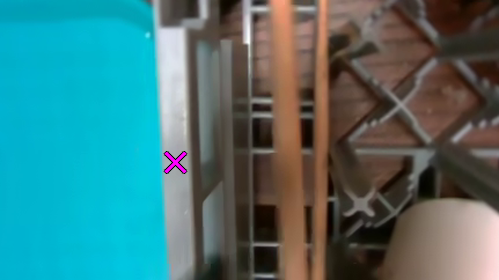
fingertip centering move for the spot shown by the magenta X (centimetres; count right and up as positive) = [-3.2, 1.8]
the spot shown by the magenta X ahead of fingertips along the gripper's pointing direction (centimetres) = 2.7
